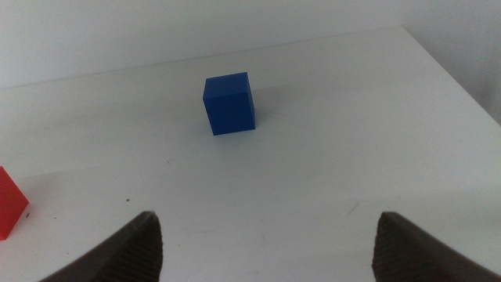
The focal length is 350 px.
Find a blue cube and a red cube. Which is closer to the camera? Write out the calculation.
Blue cube: at (228, 103), depth ≈ 39.8 cm
Red cube: at (12, 199), depth ≈ 35.5 cm
Depths: 35.5 < 39.8
Closer to the camera: red cube
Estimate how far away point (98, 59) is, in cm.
65.4
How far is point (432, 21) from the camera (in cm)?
59.3
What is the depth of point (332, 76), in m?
0.496
